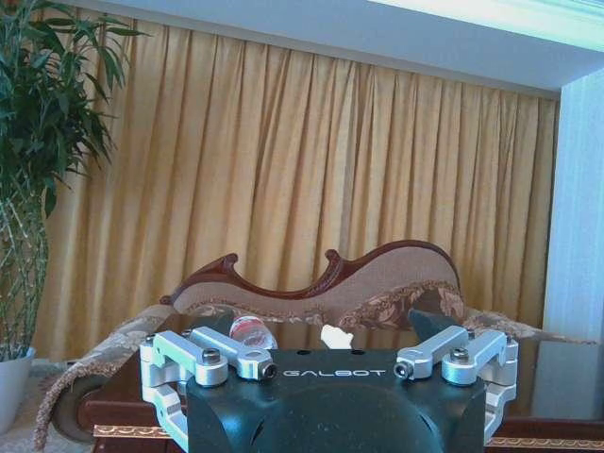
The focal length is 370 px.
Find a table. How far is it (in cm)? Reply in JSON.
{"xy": [566, 378], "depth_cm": 68.2}
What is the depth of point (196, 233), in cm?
254.0
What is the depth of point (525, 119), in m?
3.017
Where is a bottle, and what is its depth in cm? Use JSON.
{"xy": [252, 330], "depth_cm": 56.6}
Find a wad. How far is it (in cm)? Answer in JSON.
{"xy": [337, 336], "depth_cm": 71.9}
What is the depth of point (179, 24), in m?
2.463
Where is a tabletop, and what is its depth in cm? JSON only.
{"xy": [304, 337], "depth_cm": 75.7}
